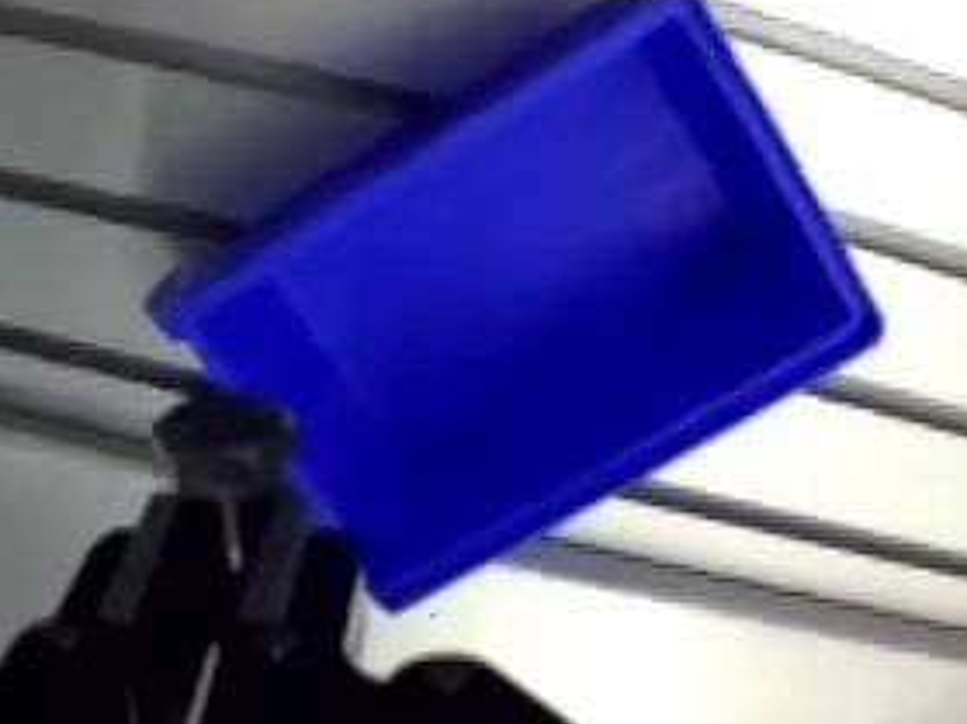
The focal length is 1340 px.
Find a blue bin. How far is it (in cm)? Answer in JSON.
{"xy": [521, 306], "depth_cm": 39.8}
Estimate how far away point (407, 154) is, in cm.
31.8
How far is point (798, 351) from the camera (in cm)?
33.1
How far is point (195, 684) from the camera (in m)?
0.153
